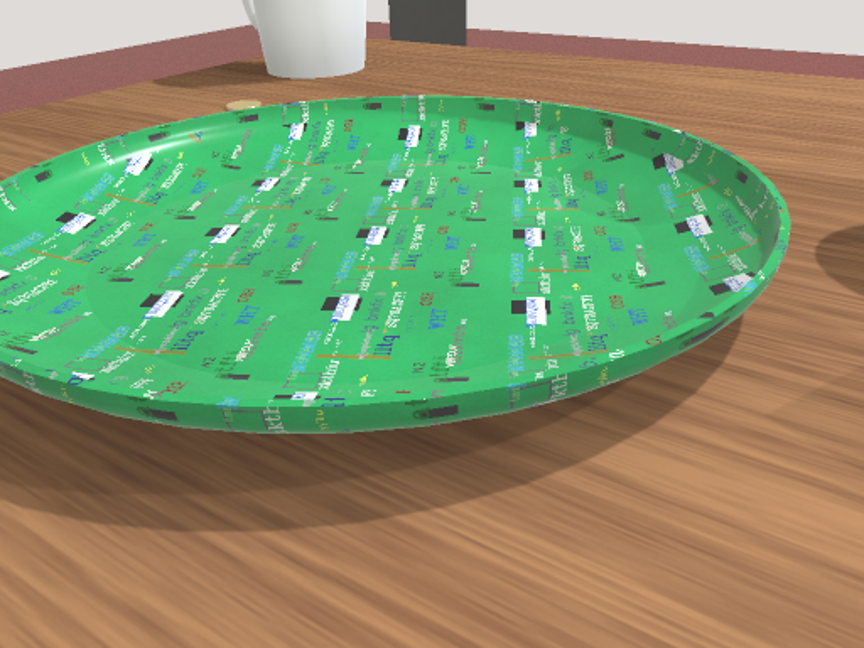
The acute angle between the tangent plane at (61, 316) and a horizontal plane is 13°.
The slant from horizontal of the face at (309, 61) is 83°.
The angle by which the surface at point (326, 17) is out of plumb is 4°.
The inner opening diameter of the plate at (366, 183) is 25 centimeters.
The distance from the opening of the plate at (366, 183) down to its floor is 2 centimeters.
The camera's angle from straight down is 61°.
